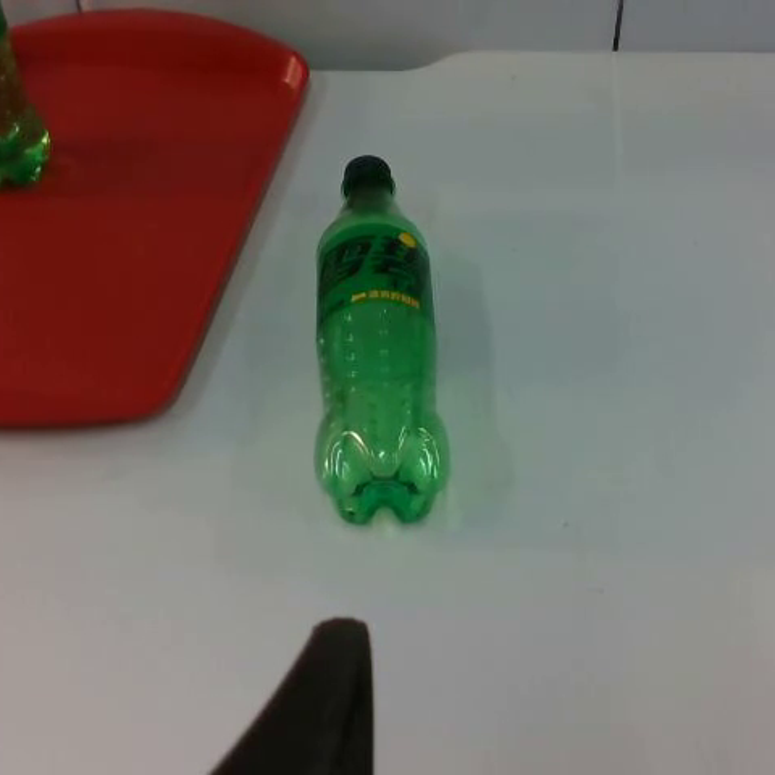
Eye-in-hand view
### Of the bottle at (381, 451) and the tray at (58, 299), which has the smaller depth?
Of the bottle at (381, 451) and the tray at (58, 299), the lower depth value goes to the bottle.

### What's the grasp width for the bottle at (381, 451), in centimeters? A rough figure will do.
The width of the bottle at (381, 451) is 6 cm.

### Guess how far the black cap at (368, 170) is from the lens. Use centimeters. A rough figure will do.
The black cap at (368, 170) is at a depth of 57 cm.

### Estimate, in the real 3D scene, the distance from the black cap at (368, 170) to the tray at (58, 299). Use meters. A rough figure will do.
A string stretched from the black cap at (368, 170) to the tray at (58, 299) would measure 0.19 m.

